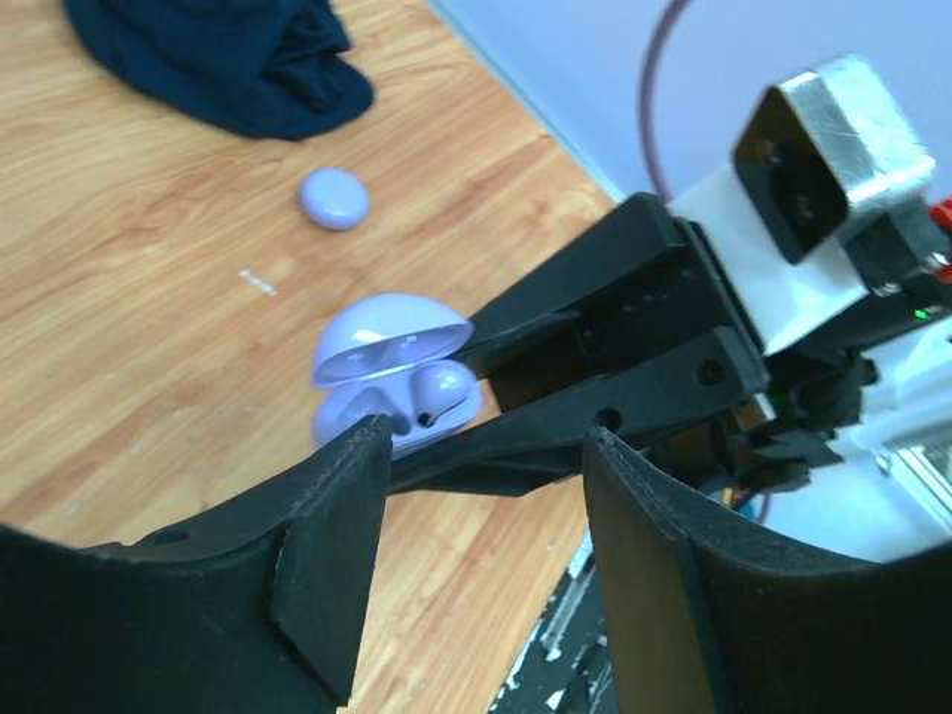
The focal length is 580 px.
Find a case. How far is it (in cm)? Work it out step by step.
Location: (381, 363)
Edges: (393, 293), (398, 457)
Apparent size = √((398 - 393)² + (457 - 293)²) = 164 px
Real size ≈ 4.5 cm
Distance = focal length × real size / apparent size = 580 × 4.5 / 164 = 15.9 cm
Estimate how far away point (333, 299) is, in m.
0.414
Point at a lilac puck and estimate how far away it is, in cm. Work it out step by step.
Location: (335, 200)
Edges: (310, 174), (357, 222)
Apparent size = √((357 - 310)² + (222 - 174)²) = 67 px
Real size ≈ 4.8 cm
Distance = focal length × real size / apparent size = 580 × 4.8 / 67 = 41.6 cm
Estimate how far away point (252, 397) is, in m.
0.357
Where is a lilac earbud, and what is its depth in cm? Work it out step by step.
Location: (441, 386)
Edges: (414, 398), (468, 389)
Apparent size = √((468 - 414)² + (398 - 389)²) = 55 px
Real size ≈ 1.6 cm
Distance = focal length × real size / apparent size = 580 × 1.6 / 55 = 16.9 cm
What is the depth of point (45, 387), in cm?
30.5
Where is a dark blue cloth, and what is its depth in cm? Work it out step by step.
Location: (253, 67)
Edges: (107, 69), (353, 69)
Apparent size = 353 - 107 = 246 px
Real size ≈ 17.8 cm
Distance = focal length × real size / apparent size = 580 × 17.8 / 246 = 42.0 cm
